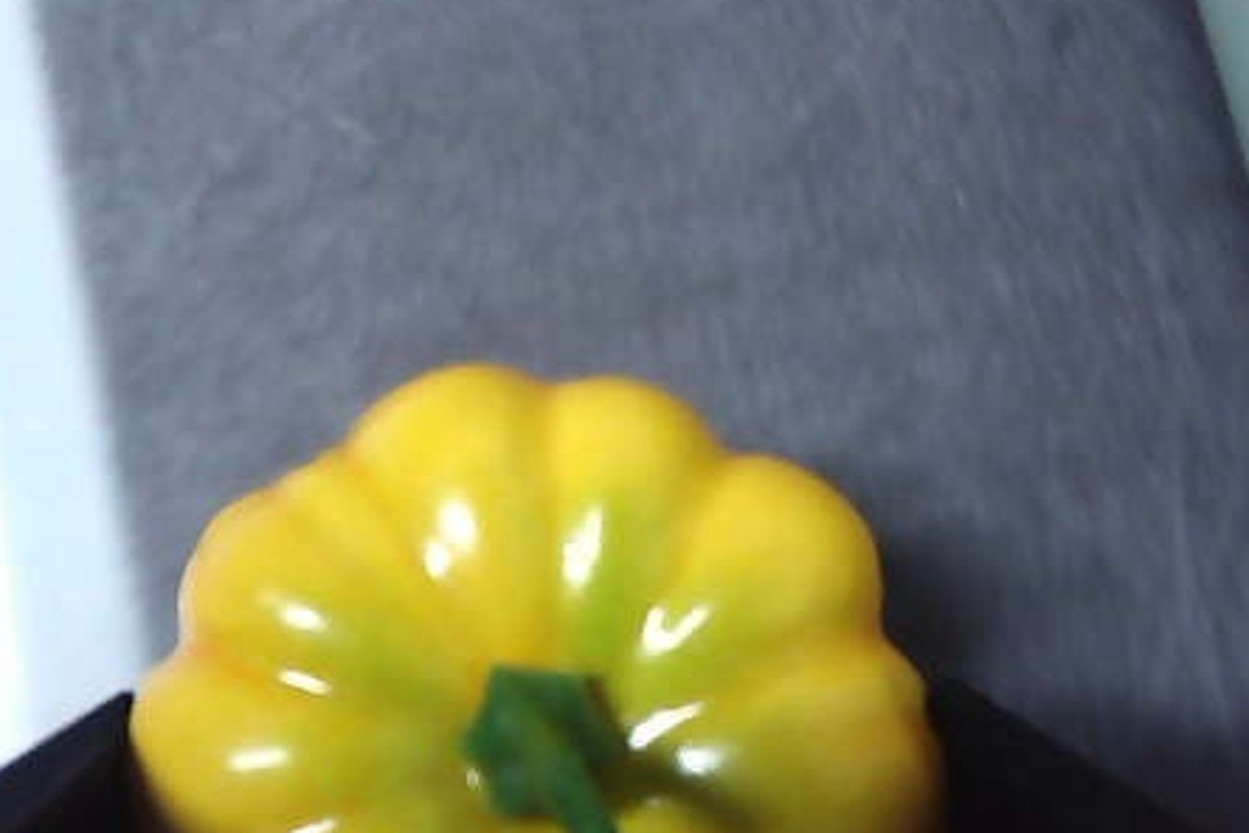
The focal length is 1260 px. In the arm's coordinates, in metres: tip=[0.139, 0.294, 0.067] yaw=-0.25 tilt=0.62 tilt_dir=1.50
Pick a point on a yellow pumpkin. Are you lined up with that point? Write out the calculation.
Yellow pumpkin: pixel (538, 710)
Spot straight below the gripper: (544, 731)
Error right in the image ≈ 0.003 m
Error up in the image ≈ 0.001 m
Image right, in the arm's axes = (cos(yaw), sin(yaw)) = (cos(-0.25), sin(-0.25)) = (0.969, -0.247)
Image up, in the arm's axes = (-sin(yaw), cos(yaw)) = (0.247, 0.969)
Move = error right × image right + error up × image up = 0.003 × (0.969, -0.247) + 0.001 × (0.247, 0.969) = (0.003, 0.000) m
New position = tip + move = (0.139, 0.294) + (0.003, 0.000) = (0.142, 0.294) m
Length of the move = √(0.003² + 0.000²) = 0.003 m
Lined up (within 0.02 m)? 0.003 < 0.02, so yes
